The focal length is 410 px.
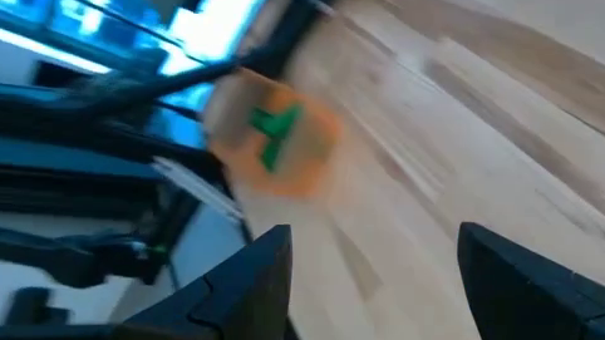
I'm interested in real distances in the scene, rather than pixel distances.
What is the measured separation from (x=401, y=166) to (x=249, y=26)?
45.4cm

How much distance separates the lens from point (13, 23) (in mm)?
2923

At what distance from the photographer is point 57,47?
3.09 m

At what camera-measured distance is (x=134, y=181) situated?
8.942ft

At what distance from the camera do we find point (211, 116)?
75.8 cm

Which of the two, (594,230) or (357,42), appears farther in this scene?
(357,42)

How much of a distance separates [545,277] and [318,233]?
422mm

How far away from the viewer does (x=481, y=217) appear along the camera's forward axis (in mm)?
340

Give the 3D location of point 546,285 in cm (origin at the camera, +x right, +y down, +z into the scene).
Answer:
(4.2, 2.0, 6.6)

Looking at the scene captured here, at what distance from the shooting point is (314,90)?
0.56m

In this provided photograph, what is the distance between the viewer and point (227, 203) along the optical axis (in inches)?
24.96

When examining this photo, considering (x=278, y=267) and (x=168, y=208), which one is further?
(x=168, y=208)

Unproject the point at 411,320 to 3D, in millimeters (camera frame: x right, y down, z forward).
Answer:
(101, 139, 368)

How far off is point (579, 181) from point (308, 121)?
27.9 centimetres

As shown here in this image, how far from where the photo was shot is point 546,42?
1.082 ft

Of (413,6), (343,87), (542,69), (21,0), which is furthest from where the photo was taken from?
(21,0)

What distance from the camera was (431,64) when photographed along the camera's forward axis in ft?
1.37

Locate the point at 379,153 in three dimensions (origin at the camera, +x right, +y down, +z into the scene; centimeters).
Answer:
(8.6, -1.8, 44.3)

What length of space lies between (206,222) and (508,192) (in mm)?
501

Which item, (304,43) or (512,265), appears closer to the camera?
(512,265)

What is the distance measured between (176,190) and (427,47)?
0.52 meters

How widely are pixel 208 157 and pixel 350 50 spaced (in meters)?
0.28

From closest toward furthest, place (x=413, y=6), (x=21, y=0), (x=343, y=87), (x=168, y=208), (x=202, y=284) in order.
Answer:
(x=202, y=284) < (x=413, y=6) < (x=343, y=87) < (x=168, y=208) < (x=21, y=0)
